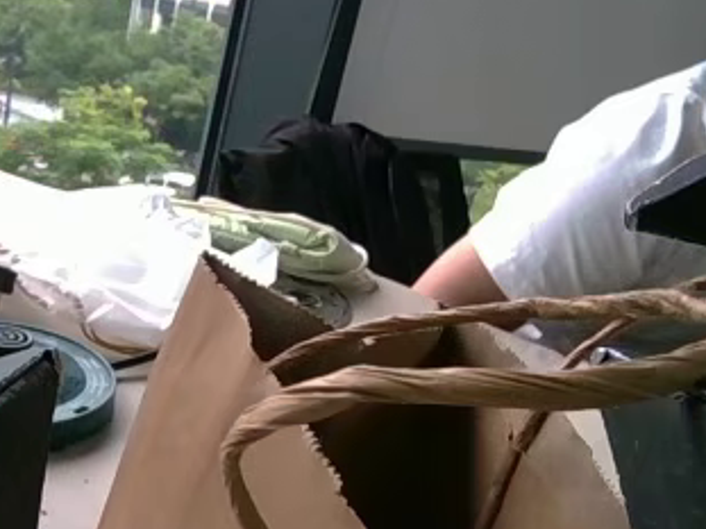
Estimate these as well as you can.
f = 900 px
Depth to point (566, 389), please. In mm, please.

95 millimeters

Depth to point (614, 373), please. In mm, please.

94 millimeters

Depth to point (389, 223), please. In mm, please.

1001 millimeters

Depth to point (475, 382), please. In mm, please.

98 millimeters

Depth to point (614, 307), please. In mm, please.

150 millimeters

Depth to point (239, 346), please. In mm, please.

189 millimeters

